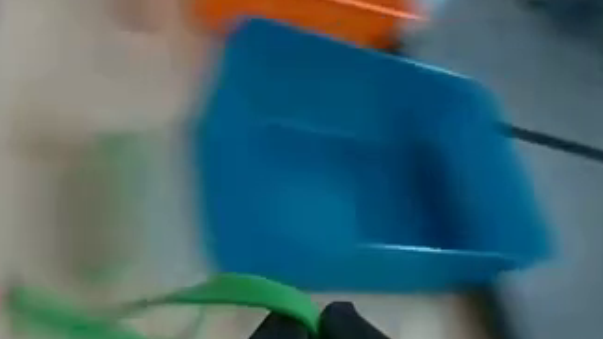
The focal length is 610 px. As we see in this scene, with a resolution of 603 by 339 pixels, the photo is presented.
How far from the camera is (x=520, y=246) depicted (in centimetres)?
34.2

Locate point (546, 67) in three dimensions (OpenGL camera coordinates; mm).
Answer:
(1084, 444, -2821)

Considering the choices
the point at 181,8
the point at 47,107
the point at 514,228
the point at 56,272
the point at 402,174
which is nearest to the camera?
the point at 56,272

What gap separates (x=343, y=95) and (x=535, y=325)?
1.651 m

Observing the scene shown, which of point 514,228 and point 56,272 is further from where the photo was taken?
point 514,228

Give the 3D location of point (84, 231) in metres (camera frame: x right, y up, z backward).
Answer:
(-0.097, -0.028, -0.265)

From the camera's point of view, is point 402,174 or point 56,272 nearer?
point 56,272

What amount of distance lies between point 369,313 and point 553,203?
209.3cm

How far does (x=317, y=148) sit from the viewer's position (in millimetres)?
379

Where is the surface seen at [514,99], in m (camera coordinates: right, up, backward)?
(0.838, 0.270, -2.489)

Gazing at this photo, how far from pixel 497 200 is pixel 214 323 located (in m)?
0.186

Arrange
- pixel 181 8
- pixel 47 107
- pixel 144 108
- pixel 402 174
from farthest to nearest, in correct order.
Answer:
pixel 402 174 → pixel 181 8 → pixel 144 108 → pixel 47 107

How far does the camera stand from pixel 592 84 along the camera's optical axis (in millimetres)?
3007

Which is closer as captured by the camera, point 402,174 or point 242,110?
point 242,110

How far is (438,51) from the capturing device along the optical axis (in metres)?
2.367

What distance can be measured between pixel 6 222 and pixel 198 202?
90 mm

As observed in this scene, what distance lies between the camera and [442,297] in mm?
368

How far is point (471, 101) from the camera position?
0.391 metres

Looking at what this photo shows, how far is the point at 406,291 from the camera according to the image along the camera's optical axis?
1.149ft

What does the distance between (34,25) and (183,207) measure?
12.3 cm

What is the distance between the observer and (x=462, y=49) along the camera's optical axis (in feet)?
8.114

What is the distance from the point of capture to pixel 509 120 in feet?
7.822

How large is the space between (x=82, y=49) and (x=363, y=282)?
0.634 feet
